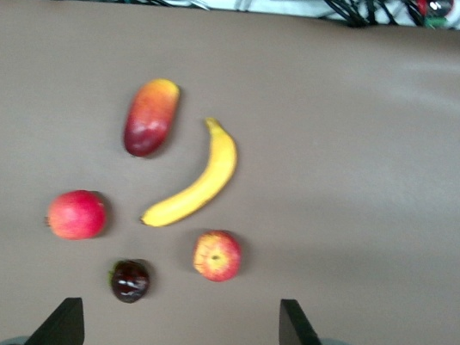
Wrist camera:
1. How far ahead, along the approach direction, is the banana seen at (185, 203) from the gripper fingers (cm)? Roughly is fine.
Estimated 33 cm.
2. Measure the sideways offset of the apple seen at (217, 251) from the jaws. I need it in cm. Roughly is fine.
About 3 cm right.
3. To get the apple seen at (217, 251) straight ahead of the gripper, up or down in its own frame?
Go down.
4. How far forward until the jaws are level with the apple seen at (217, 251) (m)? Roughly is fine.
The apple seen at (217, 251): 0.30 m.
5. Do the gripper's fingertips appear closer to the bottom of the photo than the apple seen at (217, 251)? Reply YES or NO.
YES.
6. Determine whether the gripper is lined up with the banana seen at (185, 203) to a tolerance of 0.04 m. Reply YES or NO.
YES
